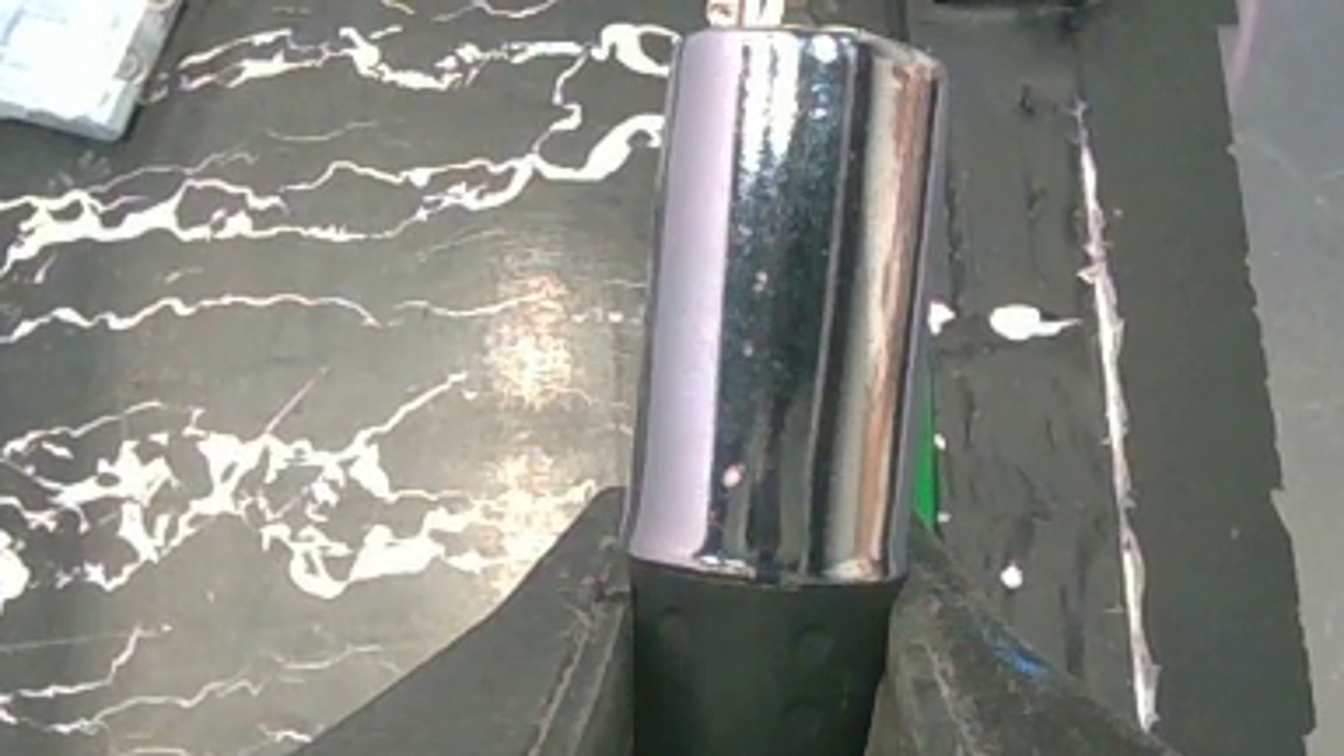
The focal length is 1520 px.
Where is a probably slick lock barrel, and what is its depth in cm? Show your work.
Position in the image: (803, 110)
Edge pixels: (642, 419), (914, 445)
Size in pixels = √((914 − 642)² + (445 − 419)²) = 273 px
True size ≈ 2.0 cm
Distance = focal length × true size / size in pixels = 1520 × 2.0 / 273 = 11.1 cm
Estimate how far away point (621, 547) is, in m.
0.13
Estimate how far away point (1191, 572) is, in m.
0.51
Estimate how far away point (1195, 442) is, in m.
0.52
